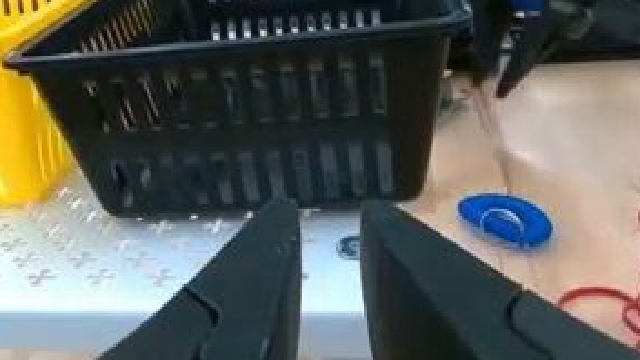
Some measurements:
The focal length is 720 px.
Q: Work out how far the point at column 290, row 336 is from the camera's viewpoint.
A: Its depth is about 3.5 inches.
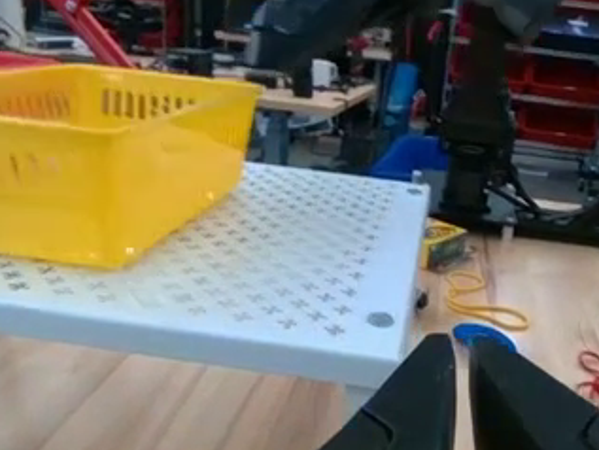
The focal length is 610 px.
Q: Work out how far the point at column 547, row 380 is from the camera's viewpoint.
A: Its depth is about 3.1 inches.
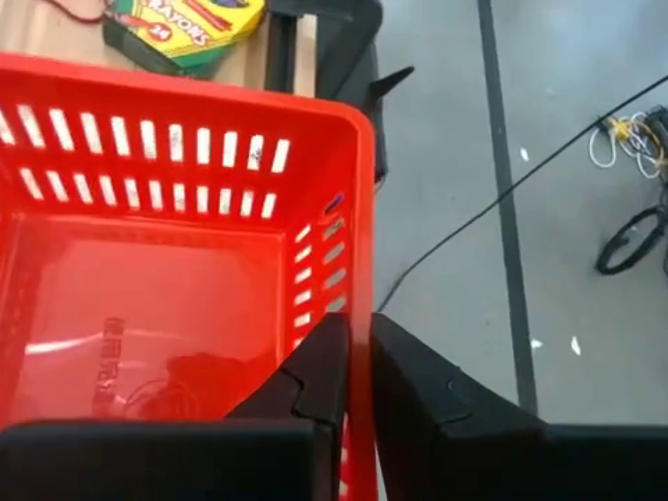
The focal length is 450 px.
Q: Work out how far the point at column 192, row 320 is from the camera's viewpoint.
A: Its depth is about 6.6 inches.
